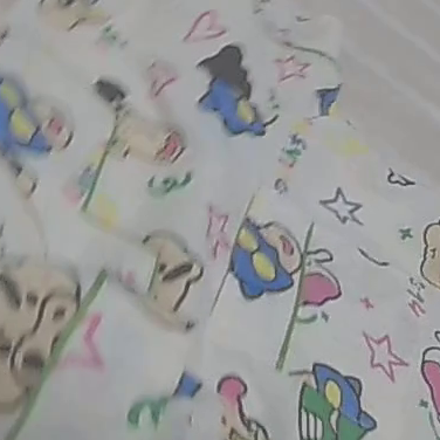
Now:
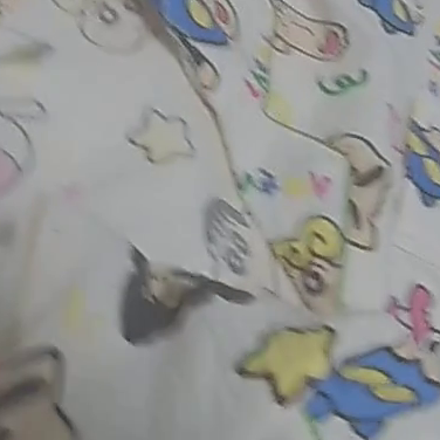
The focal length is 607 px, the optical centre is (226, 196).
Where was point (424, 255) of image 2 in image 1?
[237, 347]
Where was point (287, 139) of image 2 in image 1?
[101, 238]
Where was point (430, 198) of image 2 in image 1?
[253, 291]
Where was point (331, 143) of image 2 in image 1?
[146, 240]
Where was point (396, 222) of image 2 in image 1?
[208, 316]
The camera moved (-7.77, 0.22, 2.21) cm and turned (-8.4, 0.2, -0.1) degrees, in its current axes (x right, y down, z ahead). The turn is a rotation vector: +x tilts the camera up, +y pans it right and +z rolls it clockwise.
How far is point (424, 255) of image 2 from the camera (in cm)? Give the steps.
In image 1: (237, 347)
Lens distortion: too large to triangulate
Estimated depth ~ 24.8 cm
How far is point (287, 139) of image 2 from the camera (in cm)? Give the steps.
In image 1: (101, 238)
Lens distortion: small
With the camera's turn undone = (101, 238) rotated by (8.4, -0.2, 0.1) degrees = (99, 149)
Shift in x = 99 - 287 = -188 px
Pixels from centre = 99 - 226 = -127 px
Depth = (focal length * move right - pixels from centre * move ahead) / shift = (607 * (-7.77) - (-127) * 2.21) / (-188) = (-4716.39 - (-280.67)) / (-188) = -4435.72 / (-188) = 23.6 cm
